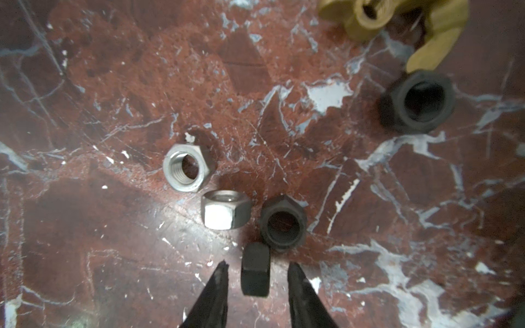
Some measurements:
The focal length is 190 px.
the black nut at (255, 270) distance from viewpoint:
8.8 cm
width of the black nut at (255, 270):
1.4 cm
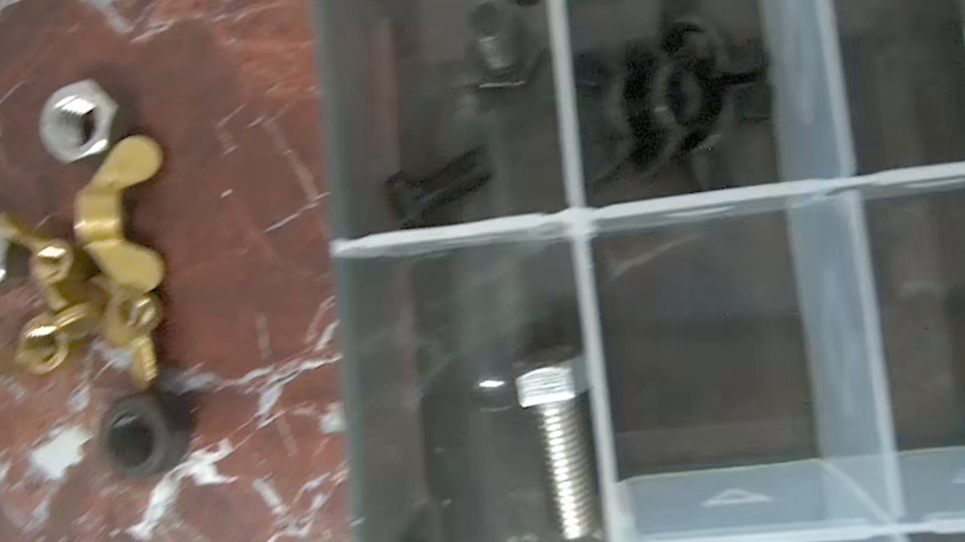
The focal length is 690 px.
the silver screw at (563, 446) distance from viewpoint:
19.8 cm
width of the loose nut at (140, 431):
2.6 cm
